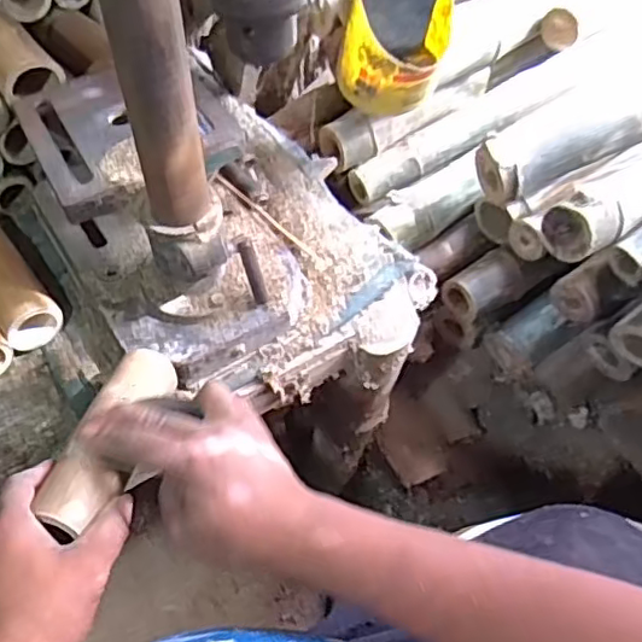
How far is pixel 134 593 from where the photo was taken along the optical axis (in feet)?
3.187

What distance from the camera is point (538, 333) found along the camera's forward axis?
0.814m

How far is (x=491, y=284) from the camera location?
2.551 ft

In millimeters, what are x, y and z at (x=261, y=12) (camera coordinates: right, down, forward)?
(-25, -125, 281)

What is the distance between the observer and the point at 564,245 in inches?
27.25

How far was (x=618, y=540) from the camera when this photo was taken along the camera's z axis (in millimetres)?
579

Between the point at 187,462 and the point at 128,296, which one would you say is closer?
the point at 187,462

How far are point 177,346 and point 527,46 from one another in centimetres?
59.5

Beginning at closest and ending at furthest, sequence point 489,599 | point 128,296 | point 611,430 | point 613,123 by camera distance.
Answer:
point 489,599 → point 128,296 → point 613,123 → point 611,430

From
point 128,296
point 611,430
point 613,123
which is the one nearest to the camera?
point 128,296

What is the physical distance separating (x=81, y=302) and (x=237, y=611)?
1.935 feet

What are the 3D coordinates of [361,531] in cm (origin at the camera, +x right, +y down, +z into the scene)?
(2.3, 12.5, 41.1)

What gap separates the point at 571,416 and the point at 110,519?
1.961ft

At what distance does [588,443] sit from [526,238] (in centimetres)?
25.6

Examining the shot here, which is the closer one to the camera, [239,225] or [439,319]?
[239,225]

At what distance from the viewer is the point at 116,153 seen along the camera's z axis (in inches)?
21.70

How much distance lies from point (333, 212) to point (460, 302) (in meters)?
0.207

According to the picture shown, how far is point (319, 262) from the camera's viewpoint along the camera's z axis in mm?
633

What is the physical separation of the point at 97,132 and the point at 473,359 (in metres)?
0.535

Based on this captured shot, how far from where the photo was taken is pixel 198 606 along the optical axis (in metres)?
0.989

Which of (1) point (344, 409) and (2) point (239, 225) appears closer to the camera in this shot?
(2) point (239, 225)

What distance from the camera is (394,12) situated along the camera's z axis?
613mm

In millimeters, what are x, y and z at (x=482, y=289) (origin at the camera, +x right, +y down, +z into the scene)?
(169, -34, 774)
